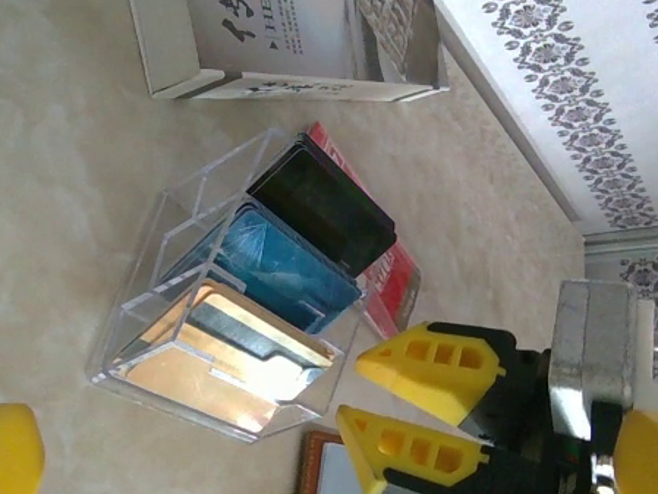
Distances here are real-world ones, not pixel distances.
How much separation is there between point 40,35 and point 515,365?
0.793 ft

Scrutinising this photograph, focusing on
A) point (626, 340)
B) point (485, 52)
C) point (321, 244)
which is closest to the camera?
point (626, 340)

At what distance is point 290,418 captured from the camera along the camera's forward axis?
331 mm

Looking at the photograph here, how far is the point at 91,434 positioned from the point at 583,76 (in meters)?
0.62

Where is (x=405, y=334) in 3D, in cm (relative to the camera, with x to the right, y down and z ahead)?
(3.5, 4.0, 26.5)

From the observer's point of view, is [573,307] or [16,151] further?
[16,151]

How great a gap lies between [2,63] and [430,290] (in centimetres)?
35.5

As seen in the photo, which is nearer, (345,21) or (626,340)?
(626,340)

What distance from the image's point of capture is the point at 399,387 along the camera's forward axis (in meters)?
0.27

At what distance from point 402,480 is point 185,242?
129mm

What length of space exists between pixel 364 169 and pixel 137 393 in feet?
0.78

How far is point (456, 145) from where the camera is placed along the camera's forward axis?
1.852 ft

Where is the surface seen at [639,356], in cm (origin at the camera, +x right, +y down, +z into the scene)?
(9.3, 3.3, 17.4)

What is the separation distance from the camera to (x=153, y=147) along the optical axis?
0.904 feet

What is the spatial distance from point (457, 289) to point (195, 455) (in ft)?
1.04

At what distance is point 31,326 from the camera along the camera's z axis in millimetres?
222

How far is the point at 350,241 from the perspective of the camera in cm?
29.4

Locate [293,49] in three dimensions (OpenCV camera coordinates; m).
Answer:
(-0.019, -0.107, 0.309)

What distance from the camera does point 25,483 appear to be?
0.300 feet

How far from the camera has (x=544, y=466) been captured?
213 mm

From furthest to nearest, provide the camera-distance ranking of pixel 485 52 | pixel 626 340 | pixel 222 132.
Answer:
pixel 485 52 → pixel 222 132 → pixel 626 340

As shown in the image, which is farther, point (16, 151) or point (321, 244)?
point (321, 244)

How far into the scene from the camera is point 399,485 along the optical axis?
0.719 ft
